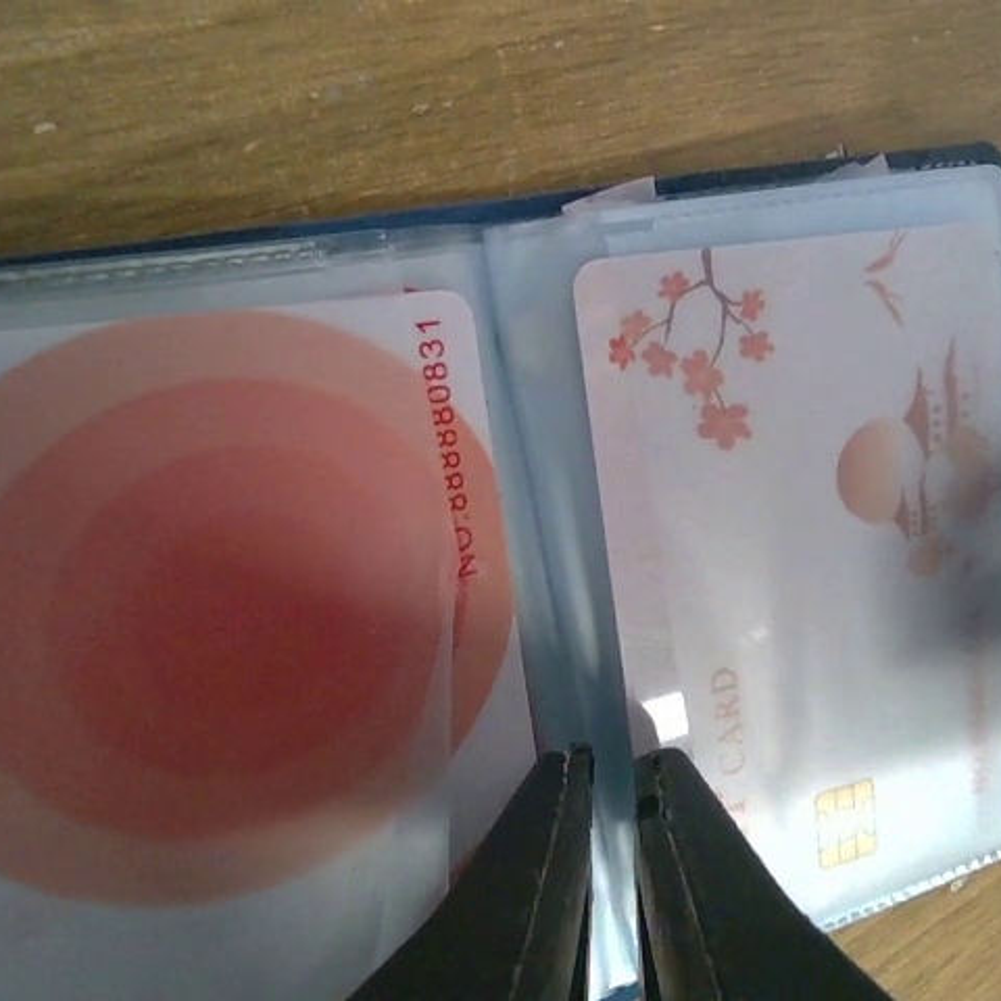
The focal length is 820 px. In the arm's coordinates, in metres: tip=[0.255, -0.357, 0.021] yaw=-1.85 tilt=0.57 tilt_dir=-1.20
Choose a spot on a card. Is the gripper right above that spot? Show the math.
Card: pixel (806, 428)
Spot straight below the gripper: (612, 802)
Error right in the image ~ 0.021 m
Error up in the image ~ 0.043 m
Image right, in the arm's axes = (cos(yaw), sin(yaw)) = (cos(-1.85), sin(-1.85)) = (-0.276, -0.961)
Image up, in the arm's axes = (-sin(yaw), cos(yaw)) = (0.961, -0.276)
Move = error right * image right + error up * image up = 0.021 * (-0.276, -0.961) + 0.043 * (0.961, -0.276) = (0.036, -0.032) m
New position = tip + move = (0.255, -0.357) + (0.036, -0.032) = (0.291, -0.389) m
Length of the move = sqrt(0.036**2 + (-0.032)**2) = 0.048 m
Lined up (within 0.02 m)? 0.048 >= 0.02, so no
